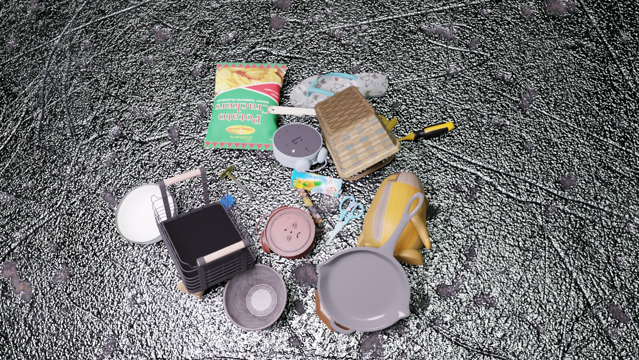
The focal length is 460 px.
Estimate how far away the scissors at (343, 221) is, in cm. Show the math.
Opposite edges: (325, 243), (364, 208)
Actual span across the line of sight: about 12.7 cm
Span in pixels = sqrt((364 - 325)^2 + (243 - 208)^2) = 52 px
Depth = focal length * actual span / span in pixels = 460 * 12.7 / 52 = 112.3 cm
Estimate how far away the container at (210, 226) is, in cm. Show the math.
Opposite edges: (162, 180), (201, 298)
Actual span across the line of sight: about 27.2 cm
Span in pixels = sqrt((201 - 162)^2 + (298 - 180)^2) = 124 px
Depth = focal length * actual span / span in pixels = 460 * 27.2 / 124 = 100.9 cm
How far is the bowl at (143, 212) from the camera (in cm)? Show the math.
Opposite edges: (115, 214), (176, 214)
Actual span across the line of sight: about 15.4 cm
Span in pixels = 176 - 115 = 61 px
Depth = focal length * actual span / span in pixels = 460 * 15.4 / 61 = 116.1 cm
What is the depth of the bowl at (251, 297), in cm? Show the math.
Opposite edges: (255, 264), (255, 330)
Actual span across the line of sight: about 15.0 cm
Span in pixels = 330 - 264 = 66 px
Depth = focal length * actual span / span in pixels = 460 * 15.0 / 66 = 104.5 cm
